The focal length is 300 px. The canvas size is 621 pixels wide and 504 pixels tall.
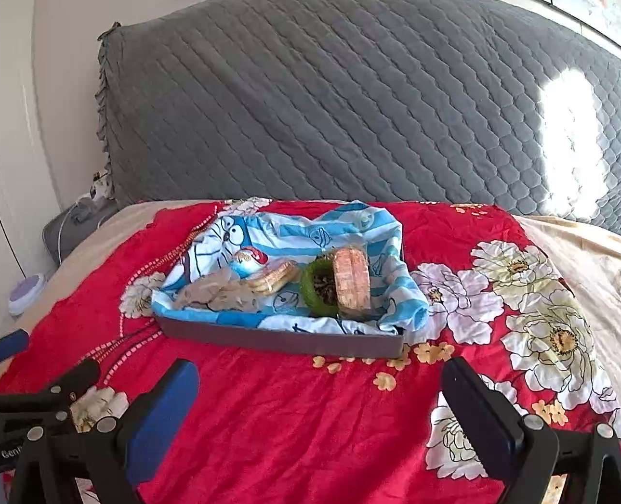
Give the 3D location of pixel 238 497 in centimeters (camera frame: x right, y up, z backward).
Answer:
(-6.2, -19.8, -17.5)

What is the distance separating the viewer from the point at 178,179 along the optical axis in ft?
2.405

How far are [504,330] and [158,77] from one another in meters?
0.909

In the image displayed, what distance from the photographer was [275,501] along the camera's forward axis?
17.2 centimetres

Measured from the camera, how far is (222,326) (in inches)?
12.02

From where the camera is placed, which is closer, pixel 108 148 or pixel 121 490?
pixel 121 490

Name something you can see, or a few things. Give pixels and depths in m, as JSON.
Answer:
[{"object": "wrapped biscuit-like snack", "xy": [274, 278], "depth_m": 0.372}, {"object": "grey quilted headboard", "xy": [373, 97], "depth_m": 0.583}]

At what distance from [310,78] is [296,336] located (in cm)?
56.1

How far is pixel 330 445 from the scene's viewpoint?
0.699 feet

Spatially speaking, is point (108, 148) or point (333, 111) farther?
point (108, 148)

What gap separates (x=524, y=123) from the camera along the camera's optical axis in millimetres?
524

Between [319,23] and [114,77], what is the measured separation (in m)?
0.602

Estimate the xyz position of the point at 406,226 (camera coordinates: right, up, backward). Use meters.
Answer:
(0.166, 0.047, -0.497)

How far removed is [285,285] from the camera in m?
0.400

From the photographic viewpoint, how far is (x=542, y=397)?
0.647 ft

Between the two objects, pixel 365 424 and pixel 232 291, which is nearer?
pixel 365 424

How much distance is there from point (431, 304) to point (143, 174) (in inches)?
31.68

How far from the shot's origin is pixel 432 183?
636 millimetres
